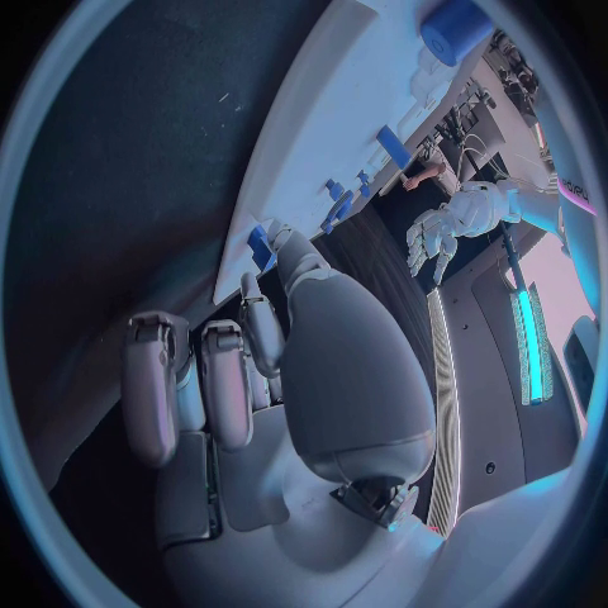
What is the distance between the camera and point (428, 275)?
2.175m

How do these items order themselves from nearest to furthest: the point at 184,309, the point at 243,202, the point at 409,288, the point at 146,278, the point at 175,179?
the point at 175,179 → the point at 146,278 → the point at 243,202 → the point at 184,309 → the point at 409,288

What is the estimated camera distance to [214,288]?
6.31 inches

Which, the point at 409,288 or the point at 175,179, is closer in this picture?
the point at 175,179

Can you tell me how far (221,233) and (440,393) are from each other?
6.302 ft

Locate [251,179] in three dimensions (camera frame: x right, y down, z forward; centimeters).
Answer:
(-2.6, -5.4, 8.2)

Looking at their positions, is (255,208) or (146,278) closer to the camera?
(146,278)

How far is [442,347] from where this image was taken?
1.502 metres

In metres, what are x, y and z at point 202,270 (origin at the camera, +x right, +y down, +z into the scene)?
(-0.073, -0.020, 0.117)

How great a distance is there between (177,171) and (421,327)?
203.4cm

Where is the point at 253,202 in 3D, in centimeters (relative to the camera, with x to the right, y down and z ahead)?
(-2.7, -4.8, 9.3)

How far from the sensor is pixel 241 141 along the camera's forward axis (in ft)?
0.201

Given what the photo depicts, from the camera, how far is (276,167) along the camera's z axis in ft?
0.249

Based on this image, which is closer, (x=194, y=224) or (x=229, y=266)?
(x=194, y=224)

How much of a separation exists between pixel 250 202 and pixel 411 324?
1.663m

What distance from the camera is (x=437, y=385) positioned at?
1278mm

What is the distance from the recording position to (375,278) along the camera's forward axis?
3.975ft

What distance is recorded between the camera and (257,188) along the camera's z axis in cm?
8.6

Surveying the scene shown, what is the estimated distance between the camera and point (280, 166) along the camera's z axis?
7.5 centimetres

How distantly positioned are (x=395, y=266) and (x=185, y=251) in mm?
1978

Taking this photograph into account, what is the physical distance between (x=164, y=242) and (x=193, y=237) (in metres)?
0.019

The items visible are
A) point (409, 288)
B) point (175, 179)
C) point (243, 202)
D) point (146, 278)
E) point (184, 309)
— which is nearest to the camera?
point (175, 179)

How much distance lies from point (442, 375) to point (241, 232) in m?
2.004
